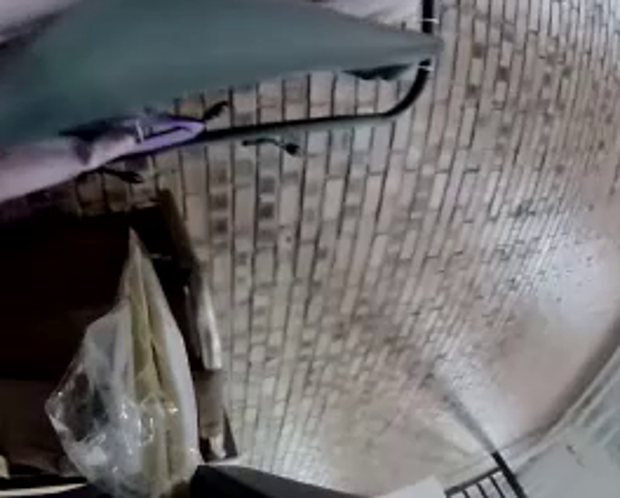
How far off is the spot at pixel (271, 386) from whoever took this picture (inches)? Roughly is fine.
Roughly 50 inches.
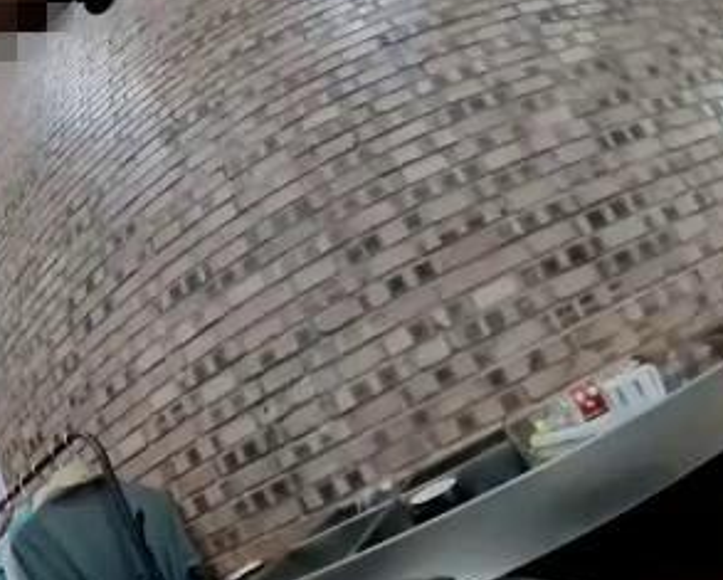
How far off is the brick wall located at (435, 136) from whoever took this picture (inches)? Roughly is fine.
Roughly 38 inches.
